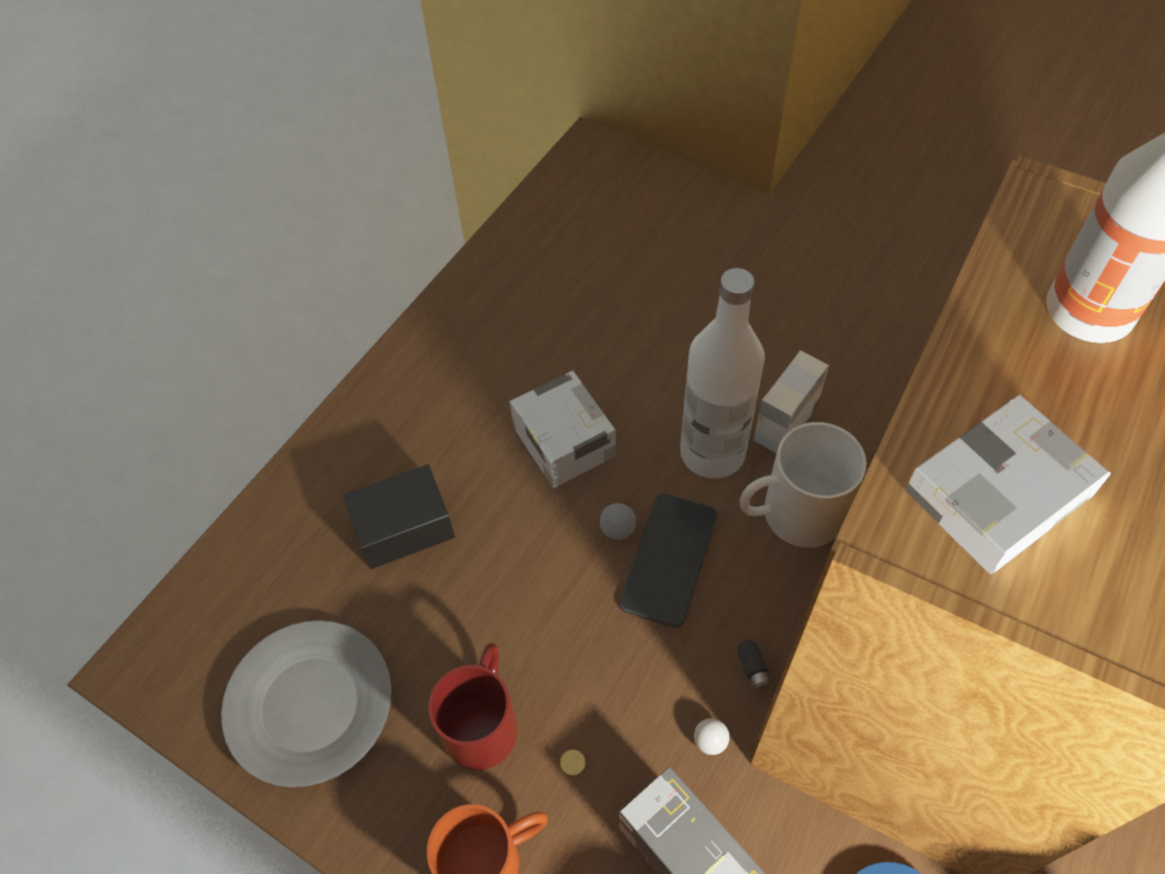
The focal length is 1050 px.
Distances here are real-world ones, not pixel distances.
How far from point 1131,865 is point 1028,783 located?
1.099 feet

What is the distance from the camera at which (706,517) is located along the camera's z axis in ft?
3.837

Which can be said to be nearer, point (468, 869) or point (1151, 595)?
point (1151, 595)

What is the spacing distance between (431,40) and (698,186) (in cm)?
48.3

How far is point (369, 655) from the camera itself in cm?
109.0

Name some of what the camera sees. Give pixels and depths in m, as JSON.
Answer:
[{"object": "plug", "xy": [753, 663], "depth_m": 1.064}]

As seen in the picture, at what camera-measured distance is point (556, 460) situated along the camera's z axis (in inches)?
45.60

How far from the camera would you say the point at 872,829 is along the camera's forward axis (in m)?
0.998

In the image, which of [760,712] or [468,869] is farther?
[760,712]

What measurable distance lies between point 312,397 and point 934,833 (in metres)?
1.527

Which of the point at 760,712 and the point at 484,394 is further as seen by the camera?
the point at 484,394

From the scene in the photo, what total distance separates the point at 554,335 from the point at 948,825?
71.4cm

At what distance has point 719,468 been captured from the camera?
1186mm

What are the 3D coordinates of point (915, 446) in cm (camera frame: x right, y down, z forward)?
(21.4, 0.6, 67.7)

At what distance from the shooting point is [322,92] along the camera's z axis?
260.1 centimetres

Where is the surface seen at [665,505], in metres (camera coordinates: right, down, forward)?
(0.093, 0.077, 1.179)

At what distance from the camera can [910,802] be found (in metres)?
0.895

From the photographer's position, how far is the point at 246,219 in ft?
7.814
